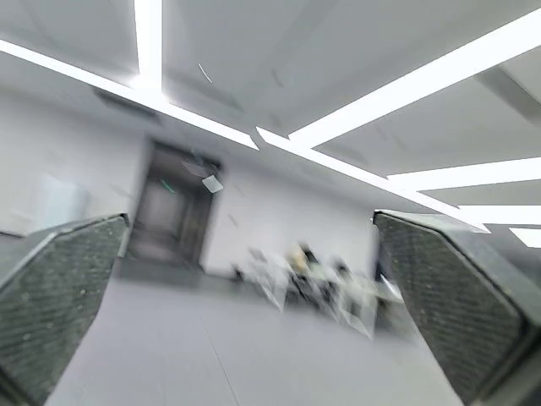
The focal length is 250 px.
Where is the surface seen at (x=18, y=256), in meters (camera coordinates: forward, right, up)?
(0.053, -0.052, -0.010)

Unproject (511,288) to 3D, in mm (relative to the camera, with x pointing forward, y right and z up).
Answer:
(49, 47, -15)

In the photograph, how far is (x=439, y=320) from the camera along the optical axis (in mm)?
62

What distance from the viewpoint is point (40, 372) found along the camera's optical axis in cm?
5.5

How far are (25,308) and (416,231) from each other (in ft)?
0.303

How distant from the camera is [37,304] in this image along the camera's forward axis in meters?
0.054

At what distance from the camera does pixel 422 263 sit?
0.068 metres

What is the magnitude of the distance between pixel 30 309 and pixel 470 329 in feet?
0.304

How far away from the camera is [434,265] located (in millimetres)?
63

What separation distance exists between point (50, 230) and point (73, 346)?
3.1 centimetres

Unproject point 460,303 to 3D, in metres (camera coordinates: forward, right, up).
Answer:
(0.057, 0.043, -0.020)

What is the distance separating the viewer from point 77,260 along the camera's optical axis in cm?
6.6

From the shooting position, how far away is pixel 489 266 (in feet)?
0.175

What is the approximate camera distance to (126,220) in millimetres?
95

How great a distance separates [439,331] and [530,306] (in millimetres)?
22

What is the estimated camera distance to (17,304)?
0.162 feet
